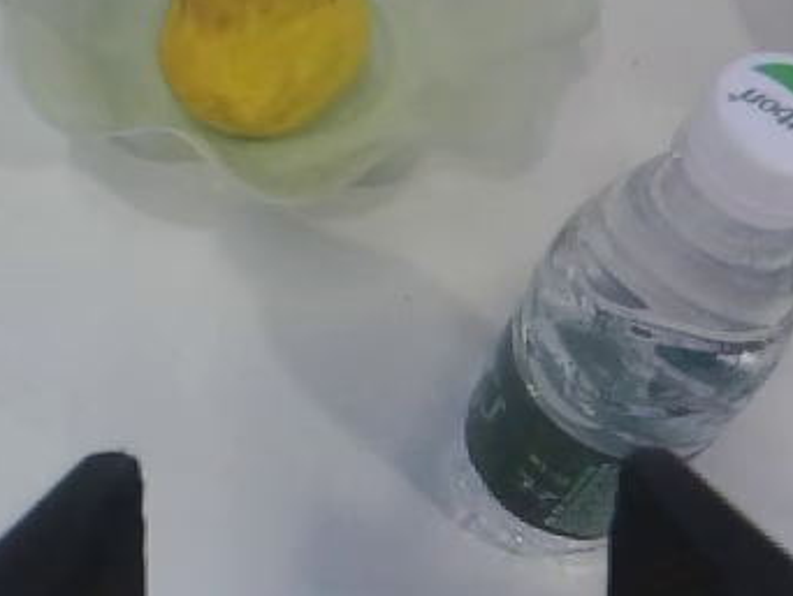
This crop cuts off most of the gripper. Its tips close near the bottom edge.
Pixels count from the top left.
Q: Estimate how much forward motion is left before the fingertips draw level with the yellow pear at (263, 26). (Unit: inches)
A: Approximately 10.3 inches.
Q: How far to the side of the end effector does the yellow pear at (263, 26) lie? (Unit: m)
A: Close to 0.034 meters to the left.
